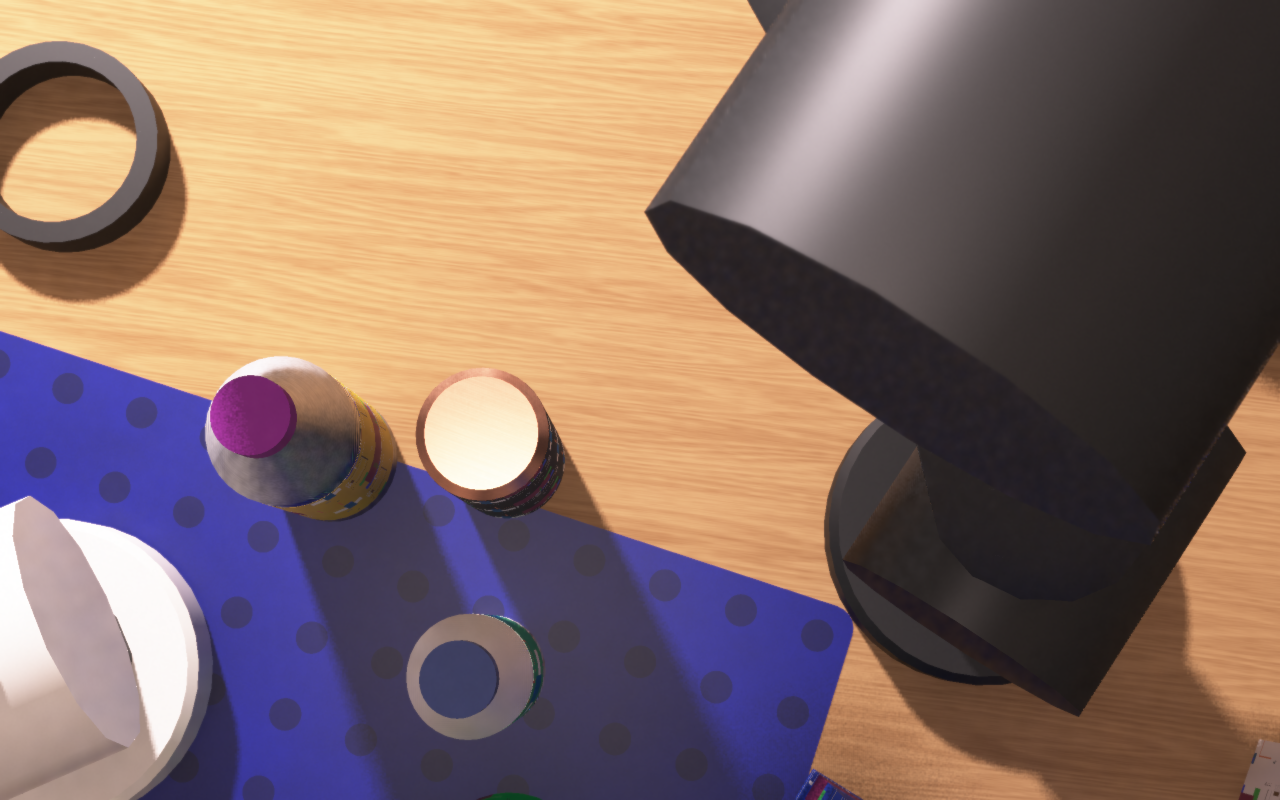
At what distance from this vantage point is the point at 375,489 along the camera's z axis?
2.808ft

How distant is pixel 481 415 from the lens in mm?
756

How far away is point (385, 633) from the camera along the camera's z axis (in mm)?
879

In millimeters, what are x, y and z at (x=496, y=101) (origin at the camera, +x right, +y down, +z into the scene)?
(-68, -142, 908)

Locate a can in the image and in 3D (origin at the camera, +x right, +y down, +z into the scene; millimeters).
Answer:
[490,443], at (-59, 17, 754)

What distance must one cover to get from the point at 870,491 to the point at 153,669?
0.327 m

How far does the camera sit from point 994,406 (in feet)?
0.999

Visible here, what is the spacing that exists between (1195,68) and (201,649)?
2.149 ft

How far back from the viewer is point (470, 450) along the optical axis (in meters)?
0.754

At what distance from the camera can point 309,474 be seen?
749 millimetres

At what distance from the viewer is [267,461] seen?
0.731 meters

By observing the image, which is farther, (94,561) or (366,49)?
(366,49)

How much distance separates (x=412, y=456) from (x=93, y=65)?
0.234m

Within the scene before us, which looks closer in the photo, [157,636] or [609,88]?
[157,636]

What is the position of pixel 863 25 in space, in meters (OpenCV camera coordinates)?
(0.035, -0.059, 0.302)

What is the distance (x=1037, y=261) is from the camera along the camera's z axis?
283mm

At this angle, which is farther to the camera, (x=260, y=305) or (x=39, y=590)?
(x=260, y=305)

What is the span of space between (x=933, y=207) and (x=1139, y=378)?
0.041 metres

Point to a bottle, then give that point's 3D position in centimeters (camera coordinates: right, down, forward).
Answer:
[474, 675], at (-6.4, 10.6, 73.9)
